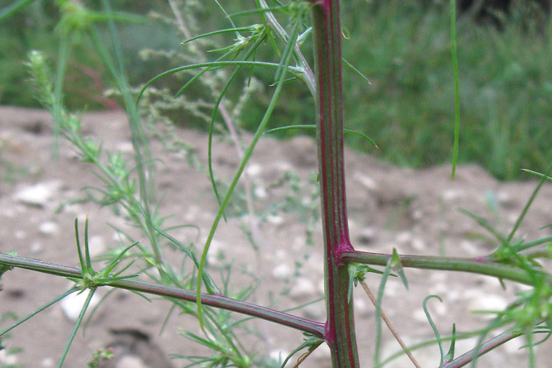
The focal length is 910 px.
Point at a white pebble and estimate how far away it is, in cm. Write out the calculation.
Position in the image: (37, 193)
Opposite edges: (14, 200), (61, 185)
Apparent size = √((61 - 14)² + (200 - 185)²) = 49 px
True size ≈ 4.0 cm
Distance = focal length × true size / apparent size = 910 × 4.0 / 49 = 74.3 cm
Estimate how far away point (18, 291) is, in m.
0.632
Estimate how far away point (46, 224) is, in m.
0.703
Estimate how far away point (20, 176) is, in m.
0.759
